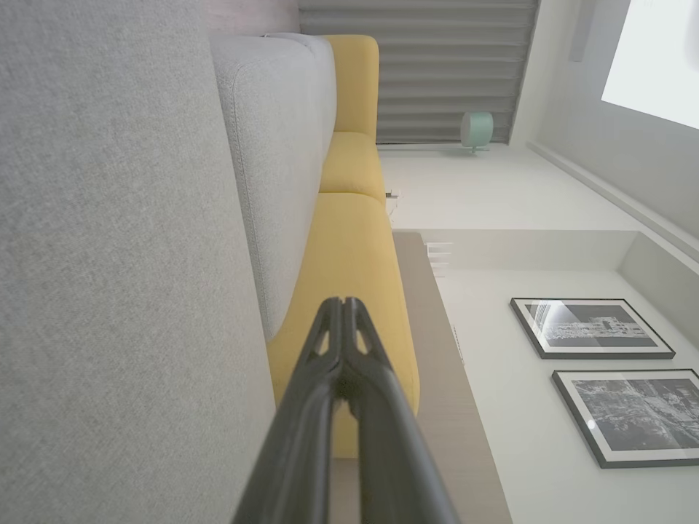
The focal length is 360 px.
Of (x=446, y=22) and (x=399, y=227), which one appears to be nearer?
(x=399, y=227)

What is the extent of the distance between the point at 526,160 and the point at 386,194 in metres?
1.64

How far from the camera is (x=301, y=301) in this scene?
3.190ft

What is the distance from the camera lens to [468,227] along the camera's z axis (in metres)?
2.11

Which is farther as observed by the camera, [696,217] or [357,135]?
[357,135]

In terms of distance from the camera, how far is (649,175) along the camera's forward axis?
7.682 ft

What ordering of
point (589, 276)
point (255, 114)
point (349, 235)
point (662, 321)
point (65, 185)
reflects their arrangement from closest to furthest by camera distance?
point (65, 185)
point (255, 114)
point (349, 235)
point (662, 321)
point (589, 276)

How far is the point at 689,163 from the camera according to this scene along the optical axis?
80.96 inches

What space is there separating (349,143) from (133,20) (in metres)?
2.35

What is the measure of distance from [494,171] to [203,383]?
10.349 ft

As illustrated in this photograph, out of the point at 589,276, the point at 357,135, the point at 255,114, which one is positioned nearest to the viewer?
the point at 255,114

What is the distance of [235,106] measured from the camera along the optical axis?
52.1 centimetres

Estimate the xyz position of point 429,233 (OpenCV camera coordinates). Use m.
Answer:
(0.461, -0.167, 2.096)

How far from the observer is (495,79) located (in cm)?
350.6

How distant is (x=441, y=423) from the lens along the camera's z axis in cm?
102.5

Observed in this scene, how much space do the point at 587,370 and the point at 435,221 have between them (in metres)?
1.09

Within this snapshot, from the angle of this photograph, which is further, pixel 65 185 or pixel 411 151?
pixel 411 151

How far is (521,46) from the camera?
3.36 meters

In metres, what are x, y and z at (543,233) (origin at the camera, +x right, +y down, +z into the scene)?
(1.133, -0.164, 2.108)

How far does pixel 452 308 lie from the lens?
1.91 metres

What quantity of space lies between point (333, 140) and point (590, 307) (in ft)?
6.11

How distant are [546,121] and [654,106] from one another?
1369mm

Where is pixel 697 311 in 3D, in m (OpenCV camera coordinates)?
(1.704, 0.239, 1.706)
